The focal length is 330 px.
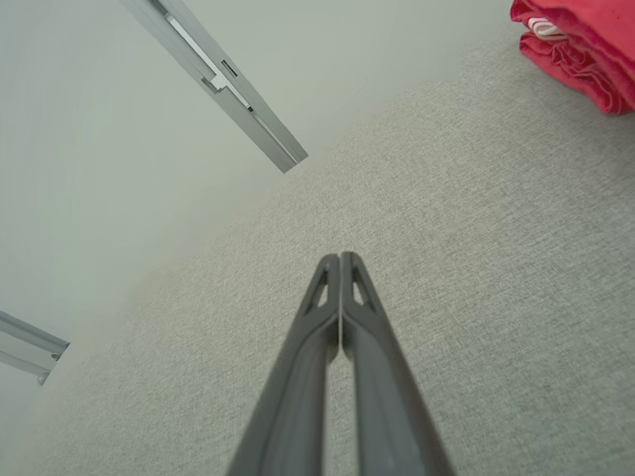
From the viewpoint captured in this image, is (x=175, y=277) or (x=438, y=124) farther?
(x=175, y=277)

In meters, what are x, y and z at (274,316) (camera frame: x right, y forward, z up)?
(-0.033, 0.259, -0.061)

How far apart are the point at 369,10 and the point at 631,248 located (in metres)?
0.620

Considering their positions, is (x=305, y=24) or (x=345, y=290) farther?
(x=305, y=24)

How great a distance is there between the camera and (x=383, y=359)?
0.067 m

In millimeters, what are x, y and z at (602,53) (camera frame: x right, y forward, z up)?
(139, 152, 90)

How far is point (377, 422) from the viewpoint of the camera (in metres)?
0.059

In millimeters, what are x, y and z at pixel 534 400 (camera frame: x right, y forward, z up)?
(91, 135, -68)

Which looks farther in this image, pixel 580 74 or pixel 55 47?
pixel 55 47

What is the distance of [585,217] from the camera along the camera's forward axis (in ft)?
0.533

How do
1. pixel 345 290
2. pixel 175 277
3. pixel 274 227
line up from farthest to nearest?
pixel 175 277 → pixel 274 227 → pixel 345 290

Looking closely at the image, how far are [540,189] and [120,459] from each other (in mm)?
372

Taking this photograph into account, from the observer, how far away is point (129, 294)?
20.89 inches

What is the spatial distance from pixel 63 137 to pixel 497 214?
85.4 cm

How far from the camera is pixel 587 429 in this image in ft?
0.397

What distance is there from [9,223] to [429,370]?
1077mm

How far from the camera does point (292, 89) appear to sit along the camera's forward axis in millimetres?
677

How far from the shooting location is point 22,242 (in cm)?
87.8

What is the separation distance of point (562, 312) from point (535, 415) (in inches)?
1.84

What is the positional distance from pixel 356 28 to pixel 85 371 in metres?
0.706

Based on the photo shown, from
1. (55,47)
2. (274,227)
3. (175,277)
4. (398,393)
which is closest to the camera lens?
(398,393)

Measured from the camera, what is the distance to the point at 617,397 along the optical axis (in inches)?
4.75

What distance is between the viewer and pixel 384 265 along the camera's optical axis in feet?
0.729
